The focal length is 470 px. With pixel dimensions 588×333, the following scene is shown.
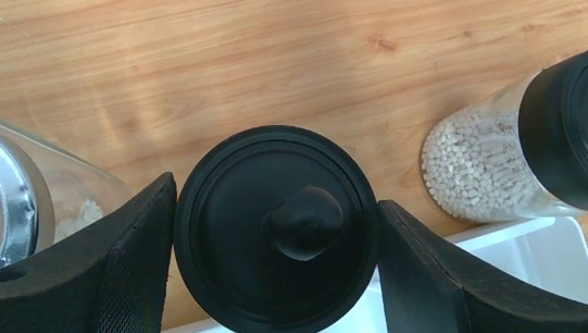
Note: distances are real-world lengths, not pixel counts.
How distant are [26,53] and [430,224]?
231mm

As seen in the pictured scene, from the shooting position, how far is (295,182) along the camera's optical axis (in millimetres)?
139

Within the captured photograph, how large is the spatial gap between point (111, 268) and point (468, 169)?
0.184m

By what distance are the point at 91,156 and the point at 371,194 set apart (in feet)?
0.508

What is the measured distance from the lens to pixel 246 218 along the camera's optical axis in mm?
136

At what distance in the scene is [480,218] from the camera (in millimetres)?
246

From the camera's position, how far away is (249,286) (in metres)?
0.133

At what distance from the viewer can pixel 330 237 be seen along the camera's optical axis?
132mm

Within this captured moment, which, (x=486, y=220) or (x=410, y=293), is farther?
(x=486, y=220)

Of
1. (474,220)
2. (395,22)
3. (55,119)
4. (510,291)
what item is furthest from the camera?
(395,22)

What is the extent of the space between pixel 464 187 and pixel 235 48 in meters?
0.141

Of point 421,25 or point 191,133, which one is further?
point 421,25

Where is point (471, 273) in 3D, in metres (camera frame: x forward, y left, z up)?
(0.088, -0.033, -0.020)

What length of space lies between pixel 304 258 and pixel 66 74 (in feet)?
0.572

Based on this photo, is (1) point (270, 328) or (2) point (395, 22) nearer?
(1) point (270, 328)

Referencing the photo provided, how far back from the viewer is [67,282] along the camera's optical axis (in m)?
0.069

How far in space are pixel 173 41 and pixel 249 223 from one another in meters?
0.151

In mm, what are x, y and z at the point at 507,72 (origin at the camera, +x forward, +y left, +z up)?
(288, -132, 58)

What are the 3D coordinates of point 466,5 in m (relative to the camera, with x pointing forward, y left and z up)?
(0.290, -0.108, 0.101)

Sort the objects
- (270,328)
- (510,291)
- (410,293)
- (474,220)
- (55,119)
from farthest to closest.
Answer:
(474,220) > (55,119) > (270,328) > (410,293) > (510,291)

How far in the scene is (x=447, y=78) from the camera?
279 mm

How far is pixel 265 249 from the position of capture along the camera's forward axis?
0.135 m

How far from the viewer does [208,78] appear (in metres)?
0.250
